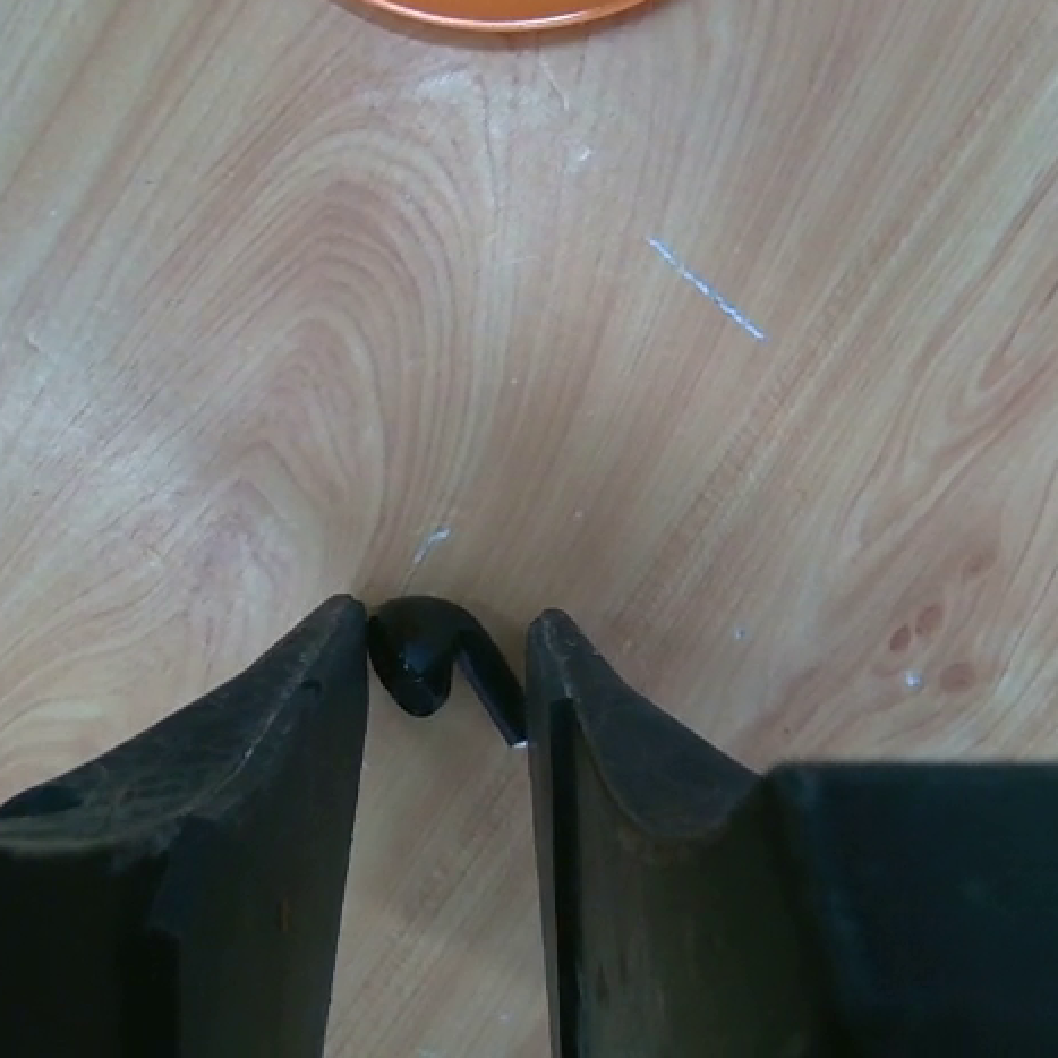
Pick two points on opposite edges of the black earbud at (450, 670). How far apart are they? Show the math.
True span ≈ 1.5 cm
Edge pixels: (440, 707), (469, 611)
Span in pixels = √((469 - 440)² + (707 - 611)²) = 100 px
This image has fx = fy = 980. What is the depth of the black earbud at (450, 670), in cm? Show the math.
Depth = focal length × true span / span in pixels = 980 × 1.5 / 100 = 14.7 cm
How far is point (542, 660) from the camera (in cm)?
12.1
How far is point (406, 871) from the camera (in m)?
0.16
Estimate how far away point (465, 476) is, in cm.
14.8
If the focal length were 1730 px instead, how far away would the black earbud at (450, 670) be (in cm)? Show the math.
Depth = focal length × true span / span in pixels = 1730 × 1.5 / 100 = 25.9 cm
